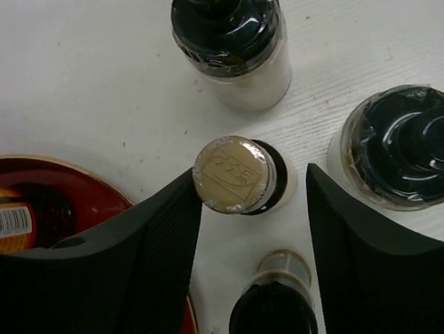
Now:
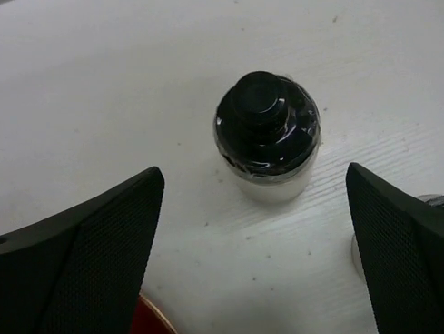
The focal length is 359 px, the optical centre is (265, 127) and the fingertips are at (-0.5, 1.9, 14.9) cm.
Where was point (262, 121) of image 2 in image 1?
[207, 1]
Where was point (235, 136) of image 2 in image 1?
[188, 25]
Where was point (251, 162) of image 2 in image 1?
[204, 50]
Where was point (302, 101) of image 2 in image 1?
out of view
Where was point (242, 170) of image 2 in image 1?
[197, 60]
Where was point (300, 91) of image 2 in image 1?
out of view
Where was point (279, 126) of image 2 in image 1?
[229, 11]
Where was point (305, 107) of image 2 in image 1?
out of view
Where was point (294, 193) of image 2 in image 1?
[270, 100]
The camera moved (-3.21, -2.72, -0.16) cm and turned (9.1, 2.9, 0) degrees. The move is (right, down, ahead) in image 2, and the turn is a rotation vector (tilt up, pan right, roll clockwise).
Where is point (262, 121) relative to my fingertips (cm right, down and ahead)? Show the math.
Same point in image 1: (207, 1)
Lens distortion: small
With the camera's turn undone = (207, 1) rotated by (-9.1, -2.9, 0) degrees = (191, 61)
Shift in x = 191 - 262 = -71 px
Pixels from centre = 191 - 265 = -74 px
Depth = (focal length * move right - pixels from centre * move ahead) / shift = (359 * (-3.21) - (-74) * (-0.16)) / (-71) = (-1152.39 - 11.84) / (-71) = -1164.23 / (-71) = 16.4 cm
Right of the camera = (x - centre x) * depth / focal length = (262 - 265) * 16.4 / 359 = -0.1 cm
Down from the camera = (y - centre y) * depth / focal length = (121 - 127) * 16.4 / 359 = -0.3 cm
Offset = (right, down, depth) - fingertips = (-0.1, -0.3, 16.4) - (-0.5, 1.9, 14.9) = (0.4, -2.2, 1.5) cm
Between the fingers? no
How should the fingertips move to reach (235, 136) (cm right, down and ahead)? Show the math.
Same point in image 1: (188, 25)
Lens distortion: small
With the camera's turn undone = (188, 25) rotated by (-9.1, -2.9, 0) degrees = (171, 84)
Shift in x = 171 - 235 = -64 px
Pixels from centre = 171 - 265 = -94 px
Depth = (focal length * move right - pixels from centre * move ahead) / shift = (359 * (-3.21) - (-94) * (-0.16)) / (-64) = (-1152.39 - 15.04) / (-64) = -1167.43 / (-64) = 18.2 cm
Right of the camera = (x - centre x) * depth / focal length = (235 - 265) * 18.2 / 359 = -1.5 cm
Down from the camera = (y - centre y) * depth / focal length = (136 - 127) * 18.2 / 359 = 0.5 cm
Offset = (right, down, depth) - fingertips = (-1.5, 0.5, 18.2) - (-0.5, 1.9, 14.9) = (-1.0, -1.4, 3.3) cm
Between the fingers? no
